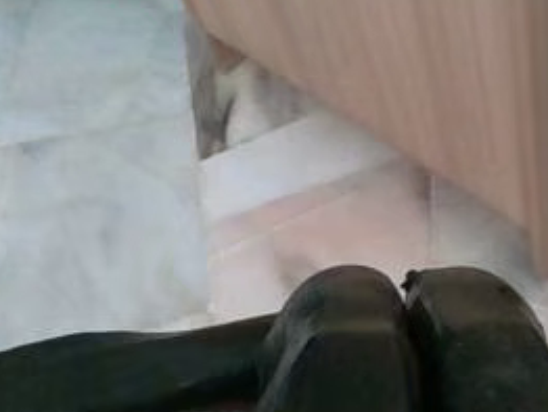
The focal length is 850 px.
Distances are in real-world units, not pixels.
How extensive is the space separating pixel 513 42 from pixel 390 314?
1.937 ft

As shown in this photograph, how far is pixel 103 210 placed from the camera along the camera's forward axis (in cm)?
116.0

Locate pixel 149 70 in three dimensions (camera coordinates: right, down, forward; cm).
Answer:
(-18.1, -19.9, 128.0)

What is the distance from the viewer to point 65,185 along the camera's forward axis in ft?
3.957

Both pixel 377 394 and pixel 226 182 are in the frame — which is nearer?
pixel 377 394

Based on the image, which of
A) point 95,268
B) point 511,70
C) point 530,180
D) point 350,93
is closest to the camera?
point 511,70

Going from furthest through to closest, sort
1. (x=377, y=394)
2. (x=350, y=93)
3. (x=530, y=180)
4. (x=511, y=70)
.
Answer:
(x=350, y=93) → (x=530, y=180) → (x=511, y=70) → (x=377, y=394)

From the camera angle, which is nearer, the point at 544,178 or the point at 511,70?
the point at 511,70

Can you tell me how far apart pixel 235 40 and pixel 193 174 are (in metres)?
0.184

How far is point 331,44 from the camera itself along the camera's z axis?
2.910ft

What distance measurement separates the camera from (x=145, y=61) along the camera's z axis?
1.294 metres

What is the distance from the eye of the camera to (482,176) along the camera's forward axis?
840mm

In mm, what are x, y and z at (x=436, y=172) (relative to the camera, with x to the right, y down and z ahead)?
(179, -36, 921)

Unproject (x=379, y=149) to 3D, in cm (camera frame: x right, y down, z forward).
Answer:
(13.5, -7.1, 107.0)

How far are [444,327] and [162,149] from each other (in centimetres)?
112.6

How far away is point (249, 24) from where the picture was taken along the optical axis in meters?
1.019

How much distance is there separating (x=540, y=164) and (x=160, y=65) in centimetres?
69.2

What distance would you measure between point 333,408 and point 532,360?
0.063ft

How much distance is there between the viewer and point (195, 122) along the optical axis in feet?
3.916

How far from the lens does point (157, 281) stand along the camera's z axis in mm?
1066

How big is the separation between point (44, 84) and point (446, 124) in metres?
0.735

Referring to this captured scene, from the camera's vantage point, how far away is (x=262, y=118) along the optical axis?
1160 mm
